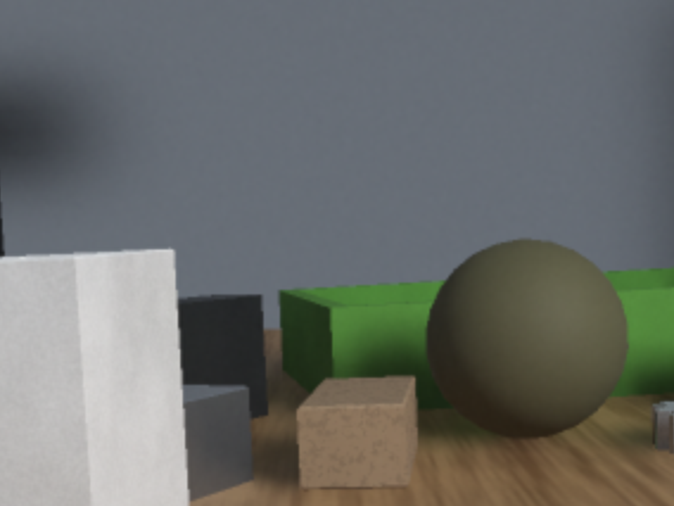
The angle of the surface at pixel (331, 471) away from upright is 0 deg.
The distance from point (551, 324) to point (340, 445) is 8.4 centimeters.
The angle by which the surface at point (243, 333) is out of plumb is 0 deg.
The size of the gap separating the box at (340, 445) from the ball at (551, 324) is 0.8 centimeters.
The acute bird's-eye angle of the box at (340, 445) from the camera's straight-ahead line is 6 deg.
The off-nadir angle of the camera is 89 deg.
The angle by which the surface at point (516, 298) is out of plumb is 28 deg.
